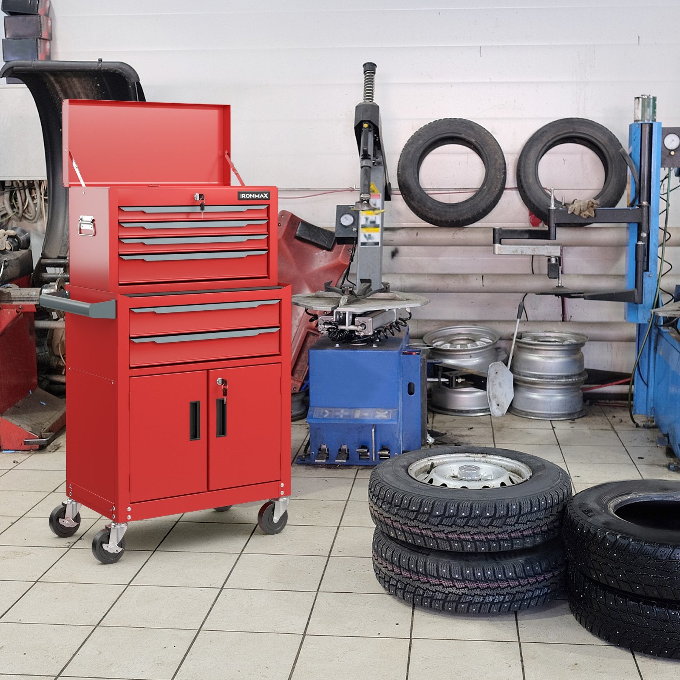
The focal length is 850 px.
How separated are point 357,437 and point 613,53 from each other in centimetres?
286

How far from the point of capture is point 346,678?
86.4 inches

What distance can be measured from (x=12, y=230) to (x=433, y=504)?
3394 mm

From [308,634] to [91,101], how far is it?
2022 mm

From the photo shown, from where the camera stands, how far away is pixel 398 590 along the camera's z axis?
8.54 ft

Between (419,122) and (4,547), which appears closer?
(4,547)

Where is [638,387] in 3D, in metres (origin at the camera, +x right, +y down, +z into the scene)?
(1.67, 0.27, 4.75)

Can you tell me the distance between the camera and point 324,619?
252 cm

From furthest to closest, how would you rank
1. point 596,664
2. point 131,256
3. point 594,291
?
point 594,291 → point 131,256 → point 596,664

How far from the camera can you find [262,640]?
240 centimetres

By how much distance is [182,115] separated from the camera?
3.25 m

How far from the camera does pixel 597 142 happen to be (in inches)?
195

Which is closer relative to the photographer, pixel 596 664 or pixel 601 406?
pixel 596 664

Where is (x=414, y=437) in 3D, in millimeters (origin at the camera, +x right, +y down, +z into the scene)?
(368, 479, 4188)

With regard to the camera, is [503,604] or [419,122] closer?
[503,604]

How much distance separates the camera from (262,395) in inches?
122

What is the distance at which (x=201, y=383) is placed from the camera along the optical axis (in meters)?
2.97

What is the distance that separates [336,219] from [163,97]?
179 cm

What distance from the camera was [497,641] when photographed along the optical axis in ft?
7.82

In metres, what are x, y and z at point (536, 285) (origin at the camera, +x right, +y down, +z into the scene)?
(1.22, -0.34, 5.27)

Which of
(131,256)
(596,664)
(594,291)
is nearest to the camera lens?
(596,664)

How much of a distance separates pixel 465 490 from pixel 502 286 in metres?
2.85

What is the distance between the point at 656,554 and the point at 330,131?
12.2 feet
